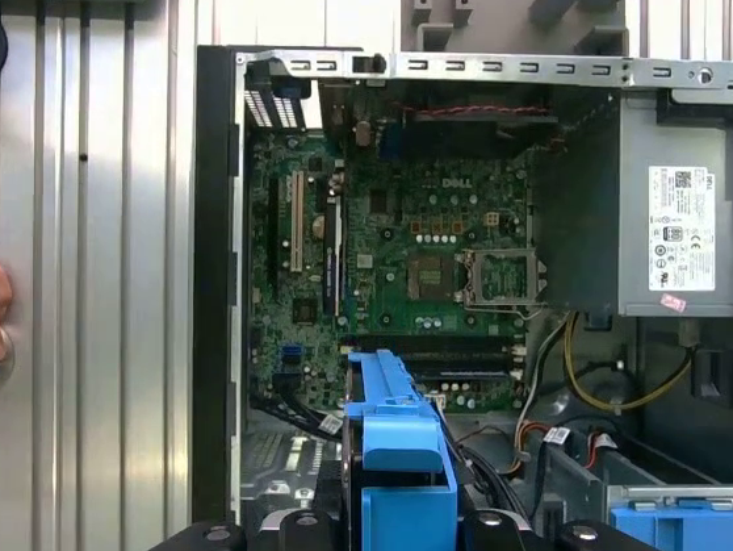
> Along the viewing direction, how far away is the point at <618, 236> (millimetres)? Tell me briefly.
Approximately 329 millimetres.
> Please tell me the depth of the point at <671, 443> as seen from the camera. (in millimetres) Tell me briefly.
Looks like 410 millimetres.
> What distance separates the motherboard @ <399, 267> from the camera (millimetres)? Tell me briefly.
The motherboard @ <399, 267> sits about 463 millimetres away.
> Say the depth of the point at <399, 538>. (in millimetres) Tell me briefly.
117 millimetres, roughly.
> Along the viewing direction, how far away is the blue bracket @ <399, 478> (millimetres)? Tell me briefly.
Roughly 122 millimetres.
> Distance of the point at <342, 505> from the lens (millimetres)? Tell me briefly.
132 millimetres.
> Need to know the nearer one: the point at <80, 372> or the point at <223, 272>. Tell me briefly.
The point at <223, 272> is in front.
